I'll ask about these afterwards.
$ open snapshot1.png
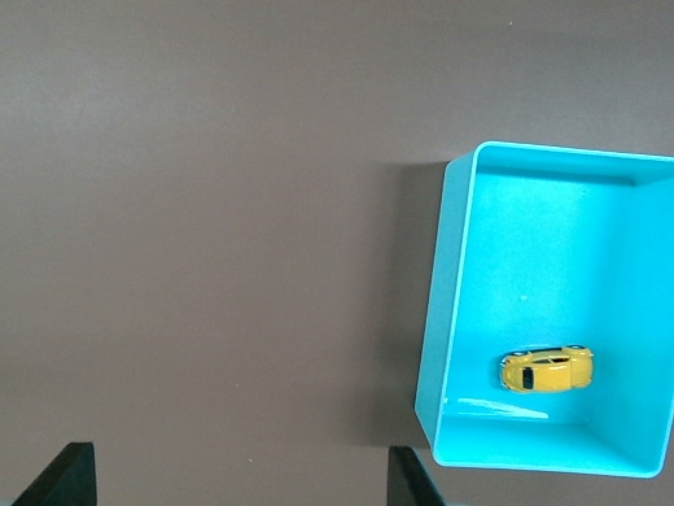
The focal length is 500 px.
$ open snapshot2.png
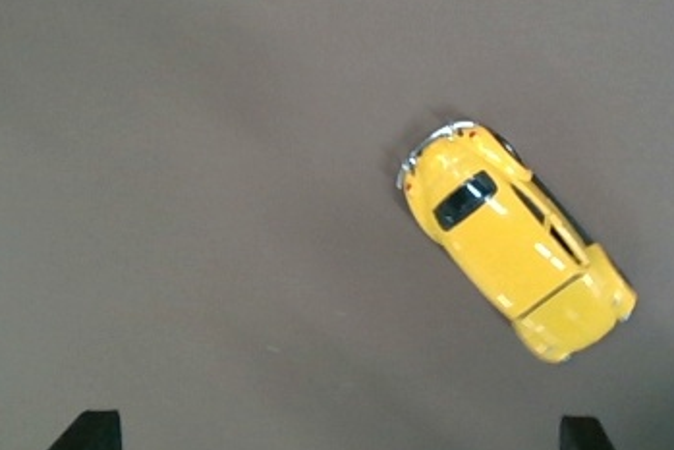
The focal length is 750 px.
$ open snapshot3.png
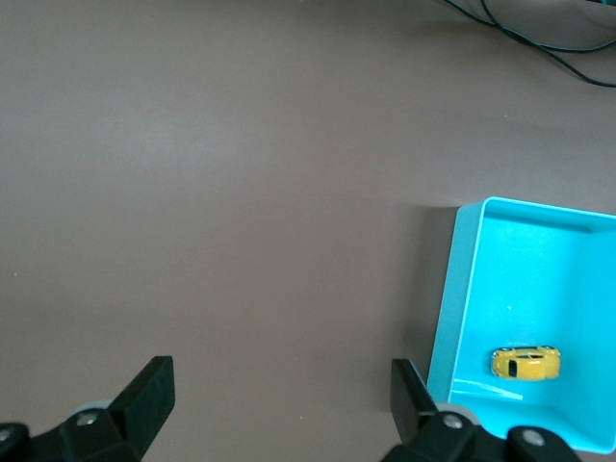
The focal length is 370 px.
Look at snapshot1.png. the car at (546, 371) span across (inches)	1.9
